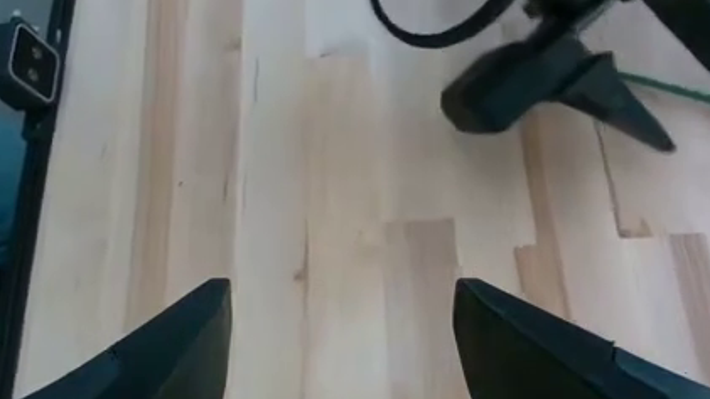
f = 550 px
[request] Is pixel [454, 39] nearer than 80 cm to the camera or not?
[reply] Yes.
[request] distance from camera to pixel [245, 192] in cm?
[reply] 34.9 cm.
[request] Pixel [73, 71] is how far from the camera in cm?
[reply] 39.8 cm.
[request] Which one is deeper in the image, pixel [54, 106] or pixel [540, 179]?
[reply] Pixel [54, 106].
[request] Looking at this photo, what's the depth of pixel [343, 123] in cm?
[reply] 35.9 cm.
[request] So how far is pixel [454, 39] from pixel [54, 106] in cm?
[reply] 28.5 cm.
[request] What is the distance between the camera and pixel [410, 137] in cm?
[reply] 35.1 cm.
